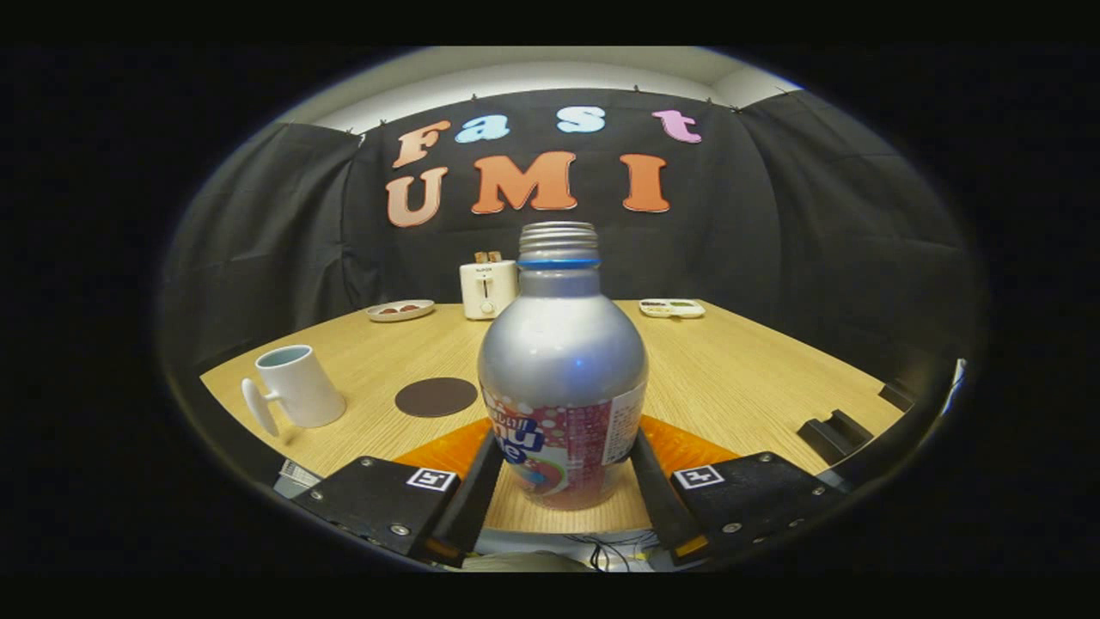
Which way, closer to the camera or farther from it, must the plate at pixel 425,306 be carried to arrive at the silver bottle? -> closer
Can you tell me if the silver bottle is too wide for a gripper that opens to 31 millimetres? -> yes
